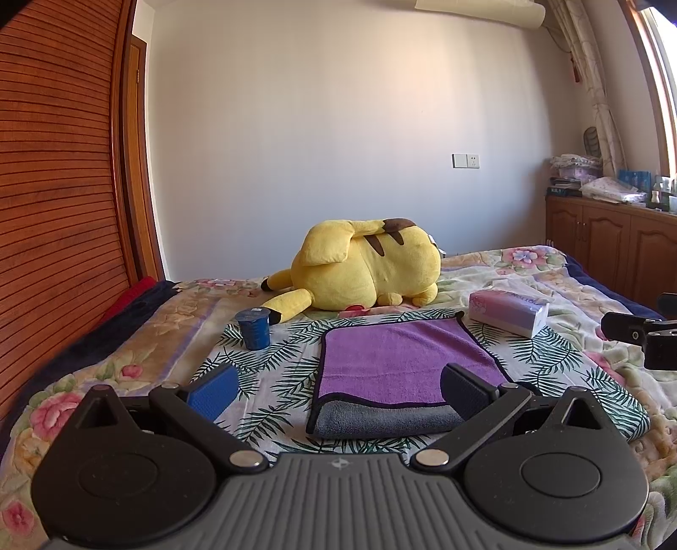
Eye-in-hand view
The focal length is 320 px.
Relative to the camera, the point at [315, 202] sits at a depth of 1.72 m.
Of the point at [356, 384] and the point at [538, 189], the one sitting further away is the point at [538, 189].
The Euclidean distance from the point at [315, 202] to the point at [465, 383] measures 1.71 m.
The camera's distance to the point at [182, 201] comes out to 1.70 m.
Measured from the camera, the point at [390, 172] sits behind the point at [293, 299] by 0.94 m.
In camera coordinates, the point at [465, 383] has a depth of 0.11 m.
